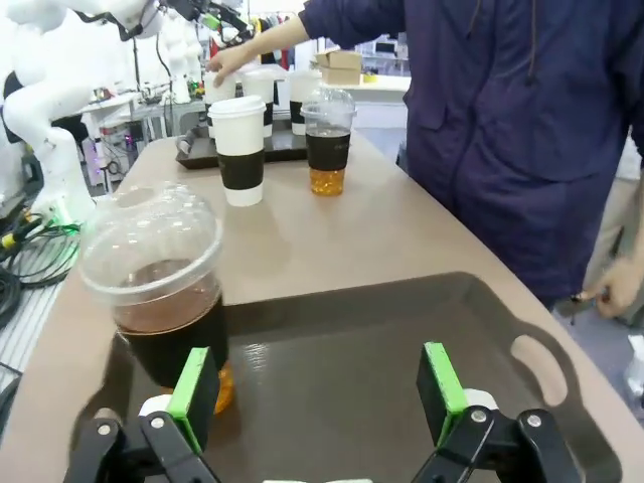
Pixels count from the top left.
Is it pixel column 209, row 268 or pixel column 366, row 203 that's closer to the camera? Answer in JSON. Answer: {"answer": "pixel column 209, row 268"}
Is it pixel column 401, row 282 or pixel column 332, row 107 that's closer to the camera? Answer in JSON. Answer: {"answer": "pixel column 401, row 282"}
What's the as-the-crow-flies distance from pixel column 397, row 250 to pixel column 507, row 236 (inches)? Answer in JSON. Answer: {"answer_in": 8}
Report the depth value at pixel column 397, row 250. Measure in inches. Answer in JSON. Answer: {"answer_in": 19}
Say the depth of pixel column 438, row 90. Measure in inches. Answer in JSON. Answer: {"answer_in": 22}
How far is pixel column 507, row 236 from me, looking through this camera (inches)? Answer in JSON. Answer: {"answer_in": 21}
